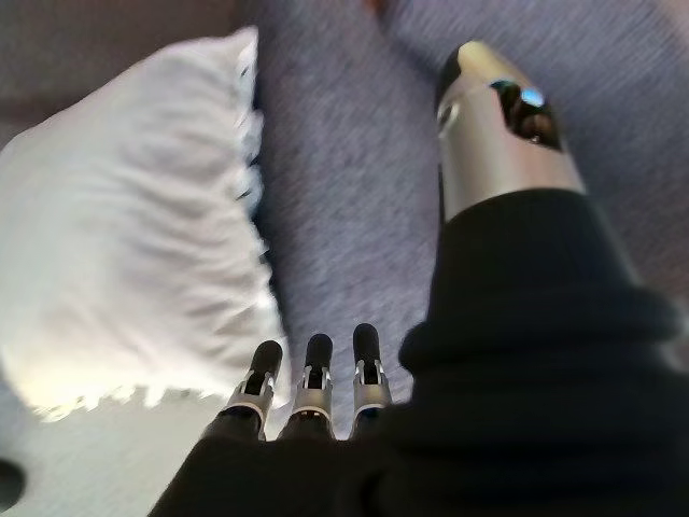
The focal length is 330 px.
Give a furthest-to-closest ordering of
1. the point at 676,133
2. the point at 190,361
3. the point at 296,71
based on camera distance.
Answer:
the point at 676,133, the point at 296,71, the point at 190,361

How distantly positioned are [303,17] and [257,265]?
0.965 ft

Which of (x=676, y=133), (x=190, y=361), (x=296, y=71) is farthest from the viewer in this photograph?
(x=676, y=133)

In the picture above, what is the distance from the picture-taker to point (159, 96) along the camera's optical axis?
303 millimetres

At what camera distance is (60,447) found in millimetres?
402

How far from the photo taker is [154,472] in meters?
0.457

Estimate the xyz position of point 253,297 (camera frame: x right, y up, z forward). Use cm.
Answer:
(-7.7, -3.0, 28.5)

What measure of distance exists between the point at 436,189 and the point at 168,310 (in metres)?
0.366

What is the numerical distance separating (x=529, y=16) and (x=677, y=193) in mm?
385

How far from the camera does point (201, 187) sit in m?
0.288

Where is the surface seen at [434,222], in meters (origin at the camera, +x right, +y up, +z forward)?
(0.122, 0.054, 0.429)

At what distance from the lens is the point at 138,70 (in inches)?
12.49

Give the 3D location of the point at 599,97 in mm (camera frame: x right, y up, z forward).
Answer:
(464, 300, 588)

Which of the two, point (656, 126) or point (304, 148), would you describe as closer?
point (304, 148)

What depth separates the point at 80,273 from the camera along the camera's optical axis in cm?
27.7

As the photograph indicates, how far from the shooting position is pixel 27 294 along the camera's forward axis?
31.7 cm

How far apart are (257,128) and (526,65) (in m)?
0.504

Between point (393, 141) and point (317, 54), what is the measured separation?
0.432 ft

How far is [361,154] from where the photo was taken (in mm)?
367

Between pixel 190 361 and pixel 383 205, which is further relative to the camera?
pixel 383 205

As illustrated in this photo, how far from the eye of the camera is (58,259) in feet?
0.953

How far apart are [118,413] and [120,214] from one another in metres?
0.326
